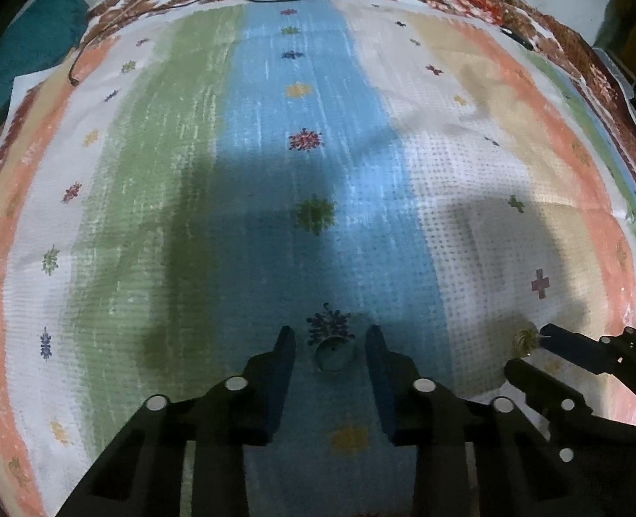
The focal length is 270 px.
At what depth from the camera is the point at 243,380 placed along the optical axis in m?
0.078

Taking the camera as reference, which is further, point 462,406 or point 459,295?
point 459,295

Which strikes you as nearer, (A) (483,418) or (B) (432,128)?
(A) (483,418)

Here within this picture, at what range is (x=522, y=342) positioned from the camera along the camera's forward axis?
0.396 feet

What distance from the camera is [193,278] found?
126mm

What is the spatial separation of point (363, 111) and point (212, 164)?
0.108 m

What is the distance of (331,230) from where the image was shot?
13.8cm

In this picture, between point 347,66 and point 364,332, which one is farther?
point 347,66

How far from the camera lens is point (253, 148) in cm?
15.5

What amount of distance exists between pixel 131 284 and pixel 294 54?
0.227 meters

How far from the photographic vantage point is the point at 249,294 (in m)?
0.126

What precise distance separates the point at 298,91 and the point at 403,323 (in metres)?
0.175

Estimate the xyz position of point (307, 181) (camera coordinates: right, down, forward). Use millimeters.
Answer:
(-6, -43, 147)

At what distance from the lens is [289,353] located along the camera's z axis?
0.334 ft

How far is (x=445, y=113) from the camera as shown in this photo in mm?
175

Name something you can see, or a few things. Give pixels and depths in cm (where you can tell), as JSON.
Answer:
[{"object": "striped cloth", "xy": [193, 198], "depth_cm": 14.2}, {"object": "teal garment", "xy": [22, 58]}, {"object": "gold ring", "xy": [524, 341]}, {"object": "small silver ring", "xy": [334, 355]}]

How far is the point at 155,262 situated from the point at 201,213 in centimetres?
3.7

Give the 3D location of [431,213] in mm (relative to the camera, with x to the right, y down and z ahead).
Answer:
(65, -27, 144)
